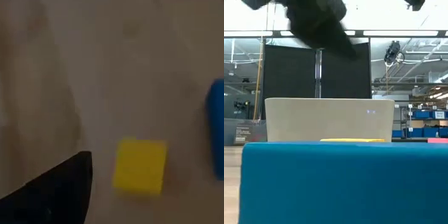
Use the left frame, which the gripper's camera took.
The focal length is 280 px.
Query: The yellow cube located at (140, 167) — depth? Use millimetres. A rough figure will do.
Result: ~162 mm
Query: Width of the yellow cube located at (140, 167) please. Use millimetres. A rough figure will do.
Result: ~29 mm
